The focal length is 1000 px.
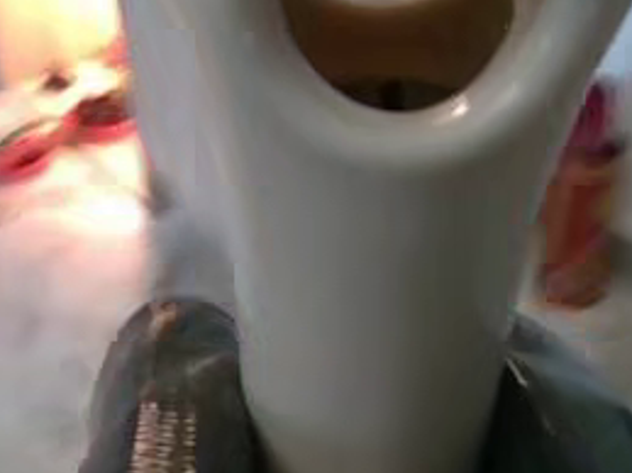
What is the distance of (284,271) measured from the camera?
0.222 feet

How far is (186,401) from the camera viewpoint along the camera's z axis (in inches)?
2.94

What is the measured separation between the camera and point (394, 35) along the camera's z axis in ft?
0.20

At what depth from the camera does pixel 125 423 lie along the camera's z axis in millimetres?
73

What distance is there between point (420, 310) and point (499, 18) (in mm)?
19

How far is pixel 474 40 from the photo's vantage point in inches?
2.48

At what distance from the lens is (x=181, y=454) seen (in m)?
0.07

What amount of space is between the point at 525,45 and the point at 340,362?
2.4 centimetres

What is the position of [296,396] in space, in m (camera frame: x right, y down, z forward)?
(-0.001, 0.012, 0.073)

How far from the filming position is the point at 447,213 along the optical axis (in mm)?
62

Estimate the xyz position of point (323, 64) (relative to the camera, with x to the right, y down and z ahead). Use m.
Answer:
(0.000, -0.010, 0.062)

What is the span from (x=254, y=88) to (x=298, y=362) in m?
0.02

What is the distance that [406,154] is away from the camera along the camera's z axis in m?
0.06

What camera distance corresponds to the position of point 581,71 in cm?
6.7

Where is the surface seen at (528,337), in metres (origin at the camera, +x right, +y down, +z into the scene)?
(0.018, 0.009, 0.085)

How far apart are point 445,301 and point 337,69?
1.7 centimetres
